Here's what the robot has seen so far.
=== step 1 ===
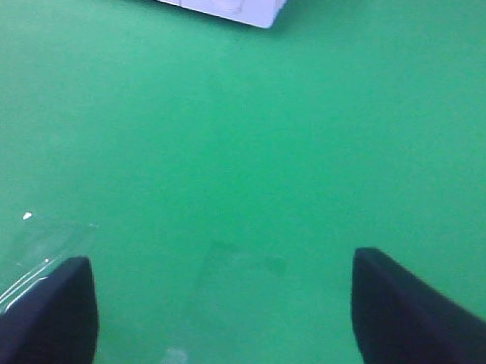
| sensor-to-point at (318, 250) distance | 371 mm |
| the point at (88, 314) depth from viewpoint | 123 mm |
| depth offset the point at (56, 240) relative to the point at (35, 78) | -67 mm |
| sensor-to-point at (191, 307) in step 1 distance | 344 mm |
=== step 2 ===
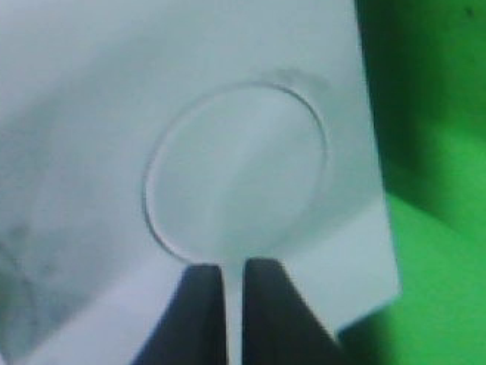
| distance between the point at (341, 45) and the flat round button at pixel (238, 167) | 26 mm |
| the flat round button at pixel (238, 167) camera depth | 120 mm |
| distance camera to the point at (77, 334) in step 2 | 121 mm |
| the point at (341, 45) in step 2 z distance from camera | 118 mm |
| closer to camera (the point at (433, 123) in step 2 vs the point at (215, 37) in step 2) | the point at (215, 37) in step 2 |
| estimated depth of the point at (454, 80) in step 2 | 133 mm |
